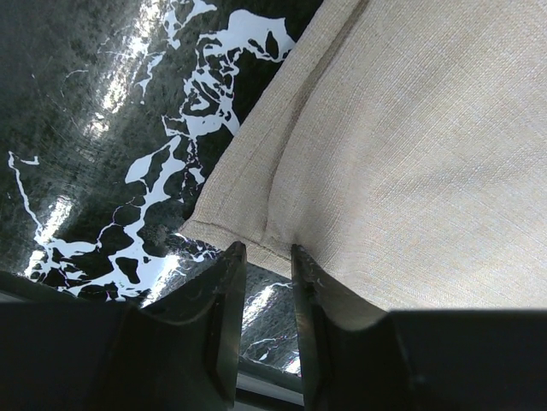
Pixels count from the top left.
end effector tip to the large plain beige woven napkin at (390, 153) distance ... 0.066 metres
